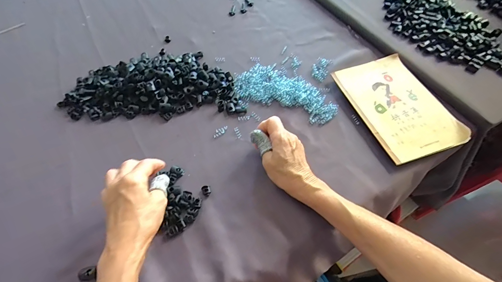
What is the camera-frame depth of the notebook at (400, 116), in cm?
48.1
